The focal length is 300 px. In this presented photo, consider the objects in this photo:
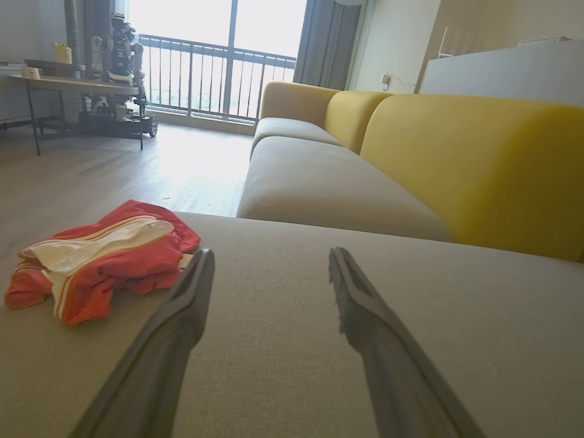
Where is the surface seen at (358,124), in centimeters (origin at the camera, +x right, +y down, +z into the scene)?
(40.5, -58.0, 188.1)

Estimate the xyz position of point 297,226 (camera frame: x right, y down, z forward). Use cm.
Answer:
(1.0, 1.4, 54.7)

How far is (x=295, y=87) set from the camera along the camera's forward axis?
2.88 metres

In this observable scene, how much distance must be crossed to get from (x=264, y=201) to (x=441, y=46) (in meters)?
1.69

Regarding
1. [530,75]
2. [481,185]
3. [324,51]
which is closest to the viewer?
[481,185]

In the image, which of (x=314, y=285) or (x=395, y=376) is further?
(x=314, y=285)

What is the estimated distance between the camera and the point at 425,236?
0.81 m

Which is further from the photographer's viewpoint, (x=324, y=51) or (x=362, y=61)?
(x=324, y=51)

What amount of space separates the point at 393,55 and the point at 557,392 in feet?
8.29

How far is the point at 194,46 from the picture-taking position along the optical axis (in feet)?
11.98

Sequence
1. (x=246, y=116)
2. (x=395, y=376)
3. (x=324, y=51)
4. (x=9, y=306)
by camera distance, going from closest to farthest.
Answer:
(x=395, y=376), (x=9, y=306), (x=324, y=51), (x=246, y=116)

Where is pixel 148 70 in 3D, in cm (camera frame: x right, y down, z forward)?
(-182.7, -188.9, 369.0)

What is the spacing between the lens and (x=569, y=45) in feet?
3.12

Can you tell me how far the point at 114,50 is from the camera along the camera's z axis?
244.3cm

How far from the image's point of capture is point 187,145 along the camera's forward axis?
2812mm

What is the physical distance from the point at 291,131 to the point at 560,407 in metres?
1.88

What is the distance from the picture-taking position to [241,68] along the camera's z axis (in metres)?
3.80

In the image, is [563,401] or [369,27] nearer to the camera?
[563,401]

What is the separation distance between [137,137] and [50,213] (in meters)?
1.72

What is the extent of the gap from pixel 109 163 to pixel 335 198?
69.03 inches

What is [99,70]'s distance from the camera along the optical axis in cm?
249.3

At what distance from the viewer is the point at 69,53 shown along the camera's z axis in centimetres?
245.7

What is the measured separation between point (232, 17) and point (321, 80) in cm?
130.8
